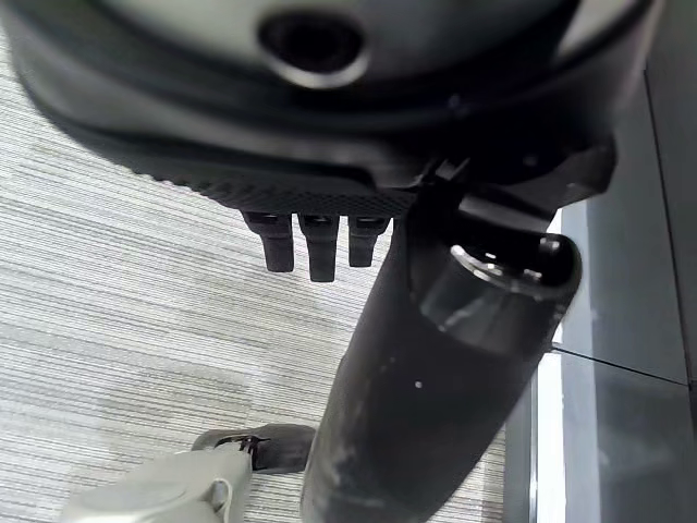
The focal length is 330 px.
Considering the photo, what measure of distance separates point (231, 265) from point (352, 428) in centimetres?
55.7

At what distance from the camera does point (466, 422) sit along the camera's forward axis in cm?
6.7

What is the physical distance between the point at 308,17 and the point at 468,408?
6.9 cm

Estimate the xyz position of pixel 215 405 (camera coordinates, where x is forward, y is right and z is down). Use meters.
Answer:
(0.522, -0.238, 0.210)

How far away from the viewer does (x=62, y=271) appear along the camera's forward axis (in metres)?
0.510

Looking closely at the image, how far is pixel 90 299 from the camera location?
51.1 cm

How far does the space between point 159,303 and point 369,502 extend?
0.565m

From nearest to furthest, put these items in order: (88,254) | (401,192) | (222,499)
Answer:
(401,192), (222,499), (88,254)

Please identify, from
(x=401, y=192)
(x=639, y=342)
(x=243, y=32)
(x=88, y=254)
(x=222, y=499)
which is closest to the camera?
(x=243, y=32)

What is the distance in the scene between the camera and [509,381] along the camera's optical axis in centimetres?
6.2

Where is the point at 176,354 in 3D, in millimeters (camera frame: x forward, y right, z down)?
(524, -299, 130)

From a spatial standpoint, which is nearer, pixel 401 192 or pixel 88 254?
pixel 401 192

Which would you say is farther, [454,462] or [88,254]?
[88,254]

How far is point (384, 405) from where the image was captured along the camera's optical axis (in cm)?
7.0

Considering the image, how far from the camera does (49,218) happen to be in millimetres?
523

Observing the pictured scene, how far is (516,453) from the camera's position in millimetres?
572

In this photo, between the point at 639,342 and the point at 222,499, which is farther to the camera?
the point at 639,342

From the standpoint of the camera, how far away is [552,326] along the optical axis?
60 millimetres

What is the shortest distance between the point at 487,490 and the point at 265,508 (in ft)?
1.300

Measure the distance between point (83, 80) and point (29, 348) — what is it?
0.639 meters

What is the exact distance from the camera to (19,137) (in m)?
0.540

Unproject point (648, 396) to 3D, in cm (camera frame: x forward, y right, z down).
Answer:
(57.9, 50.2, 21.7)

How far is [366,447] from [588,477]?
23.92 inches
